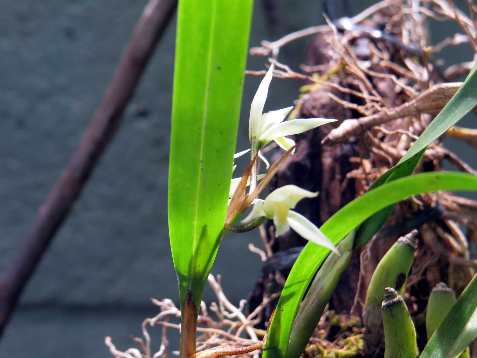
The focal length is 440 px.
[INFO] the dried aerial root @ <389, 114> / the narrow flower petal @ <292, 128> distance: 8 centimeters
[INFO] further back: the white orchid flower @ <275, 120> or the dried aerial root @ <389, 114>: the dried aerial root
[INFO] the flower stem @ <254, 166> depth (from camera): 14 centimeters
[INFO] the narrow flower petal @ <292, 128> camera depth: 14 centimeters
